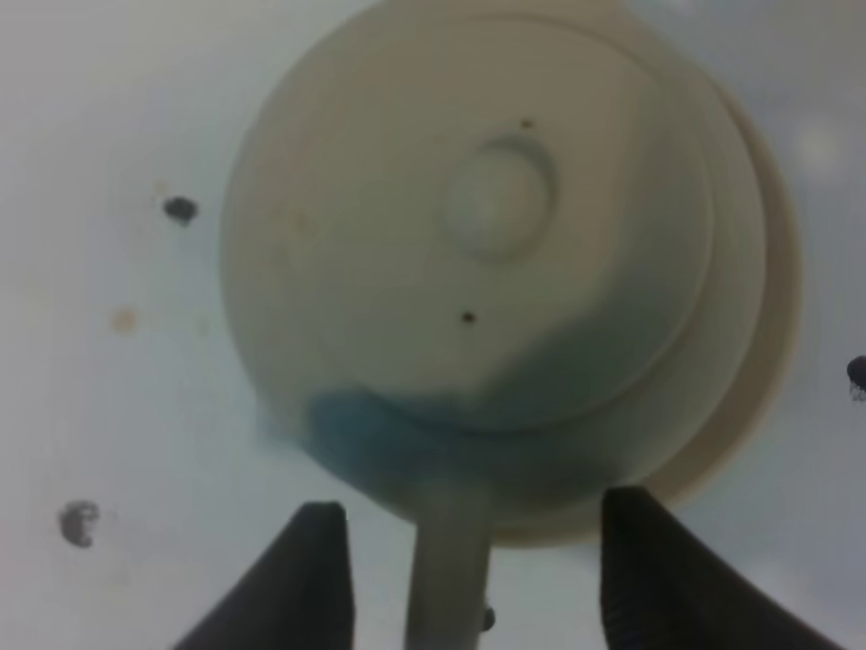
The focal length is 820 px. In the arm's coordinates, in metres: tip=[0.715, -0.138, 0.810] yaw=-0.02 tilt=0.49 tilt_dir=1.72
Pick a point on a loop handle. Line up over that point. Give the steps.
Loop handle: at (451, 561)
Spot straight below the gripper: (453, 532)
Offset right in the image ≈ 0.000 m
Offset up in the image ≈ -0.003 m
Image right, in the arm's axes = (cos(yaw), sin(yaw)) = (cos(-0.02), sin(-0.02)) = (1.000, -0.020)
Image up, in the arm's axes = (-sin(yaw), cos(yaw)) = (0.020, 1.000)
Move = offset right × image right + offset up × image up = 0.000 × (1.000, -0.020) + (-0.003) × (0.020, 1.000) = (0.000, -0.003) m
Goal = tip + move = (0.715, -0.138) + (0.000, -0.003) = (0.715, -0.141) m
Length of the move = √(0.000² + (-0.003)²) = 0.003 m
Lined up before the move (within 0.02 m)? 0.003 < 0.02, so yes
